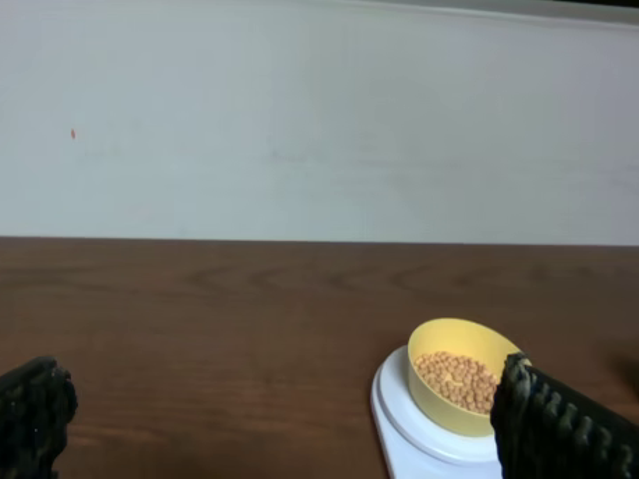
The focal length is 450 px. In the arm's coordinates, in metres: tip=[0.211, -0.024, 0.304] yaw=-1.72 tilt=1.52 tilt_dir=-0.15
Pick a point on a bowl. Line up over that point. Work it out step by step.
Bowl: at (462, 344)
Where the gripper would land: below the image
Error right in the image ~ 0.202 m
Error up in the image ~ 0.286 m
Image right, in the arm's axes = (cos(yaw), sin(yaw)) = (cos(-1.72), sin(-1.72)) = (-0.149, -0.989)
Image up, in the arm's axes = (-sin(yaw), cos(yaw)) = (0.989, -0.149)
Move = error right * image right + error up * image up = 0.202 * (-0.149, -0.989) + 0.286 * (0.989, -0.149) = (0.253, -0.242) m
New position = tip + move = (0.211, -0.024) + (0.253, -0.242) = (0.464, -0.266) m
Distance to move = sqrt(0.253**2 + (-0.242)**2) = 0.350 m
Lined up to begin with (within 0.02 m)? 0.350 >= 0.02, so no
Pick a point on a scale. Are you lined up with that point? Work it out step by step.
Scale: at (396, 423)
Where the gripper would land: below the image
Error right in the image ~ 0.121 m
Error up in the image ~ 0.209 m
Image right, in the arm's axes = (cos(yaw), sin(yaw)) = (cos(-1.72), sin(-1.72)) = (-0.149, -0.989)
Image up, in the arm's axes = (-sin(yaw), cos(yaw)) = (0.989, -0.149)
Move = error right * image right + error up * image up = 0.121 * (-0.149, -0.989) + 0.209 * (0.989, -0.149) = (0.189, -0.151) m
New position = tip + move = (0.211, -0.024) + (0.189, -0.151) = (0.400, -0.175) m
Distance to move = sqrt(0.189**2 + (-0.151)**2) = 0.242 m
Lined up (within 0.02 m)? 0.242 >= 0.02, so no
